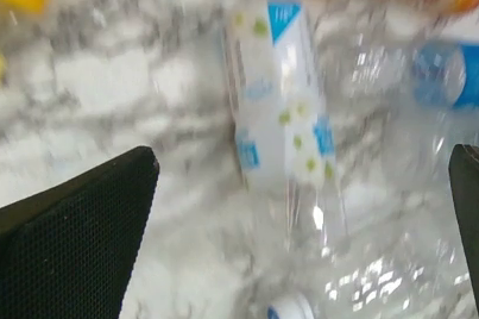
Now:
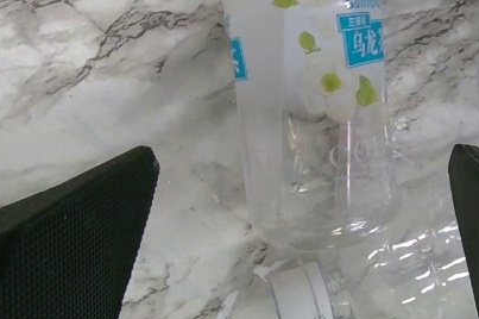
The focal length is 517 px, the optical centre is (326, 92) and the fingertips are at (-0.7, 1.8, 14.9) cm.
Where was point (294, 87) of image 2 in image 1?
[291, 169]
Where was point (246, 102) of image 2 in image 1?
[258, 181]
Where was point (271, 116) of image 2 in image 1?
[277, 187]
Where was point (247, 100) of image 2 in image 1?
[259, 179]
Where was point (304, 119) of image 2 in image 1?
[296, 188]
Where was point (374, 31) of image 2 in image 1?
[329, 136]
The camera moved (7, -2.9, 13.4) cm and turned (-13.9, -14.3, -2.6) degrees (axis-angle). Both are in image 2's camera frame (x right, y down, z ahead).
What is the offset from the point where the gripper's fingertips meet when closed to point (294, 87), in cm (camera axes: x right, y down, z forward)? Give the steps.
Match in image 1: (291, 169)
Lens distortion: small
With the camera's turn undone = (291, 169) rotated by (13.9, 14.3, 2.6) degrees = (421, 44)
Shift in x = 421 − 294 = 127 px
Pixels from centre = 421 − 326 = 95 px
Depth = (focal length × move right − pixels from centre × move ahead) / shift = (517 × 7 − 95 × 13.4) / 127 = (3619 − 1273) / 127 = 2346 / 127 = 18.5 cm
Right of the camera = (x − centre x) × depth / focal length = (294 − 326) × 18.5 / 517 = -1.1 cm
Down from the camera = (y − centre y) × depth / focal length = (87 − 92) × 18.5 / 517 = -0.2 cm
From the fingertips = (right, down, depth) − fingertips = (-1.1, -0.2, 18.5) − (-0.7, 1.8, 14.9) = (-0.4, -2.0, 3.6) cm
Between the fingers? no
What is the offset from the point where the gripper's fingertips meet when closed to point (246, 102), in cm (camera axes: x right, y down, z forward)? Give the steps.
Match in image 1: (258, 181)
Lens distortion: small
With the camera's turn undone = (258, 181) rotated by (13.9, 14.3, 2.6) degrees = (387, 54)
Shift in x = 387 − 246 = 141 px
Pixels from centre = 387 − 326 = 61 px
Depth = (focal length × move right − pixels from centre × move ahead) / shift = (517 × 7 − 61 × 13.4) / 141 = (3619 − 817.4) / 141 = 2801.6 / 141 = 19.9 cm
Right of the camera = (x − centre x) × depth / focal length = (246 − 326) × 19.9 / 517 = -3.1 cm
Down from the camera = (y − centre y) × depth / focal length = (102 − 92) × 19.9 / 517 = 0.4 cm
From the fingertips = (right, down, depth) − fingertips = (-3.1, 0.4, 19.9) − (-0.7, 1.8, 14.9) = (-2.4, -1.4, 5.0) cm
Between the fingers? no
